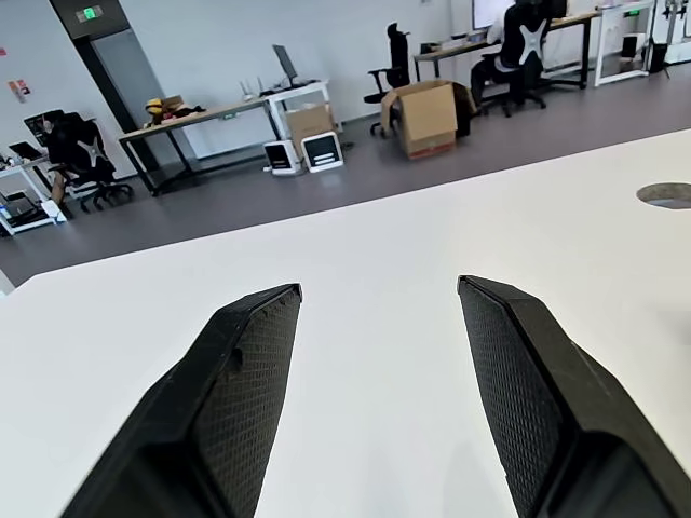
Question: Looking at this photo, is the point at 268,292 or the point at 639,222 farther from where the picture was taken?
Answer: point at 639,222

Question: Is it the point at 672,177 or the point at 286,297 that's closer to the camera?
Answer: point at 286,297

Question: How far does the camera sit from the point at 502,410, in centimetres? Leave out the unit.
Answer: 7.1

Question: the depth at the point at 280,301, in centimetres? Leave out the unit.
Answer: 8.9

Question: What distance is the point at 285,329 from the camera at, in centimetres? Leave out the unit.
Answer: 9.1

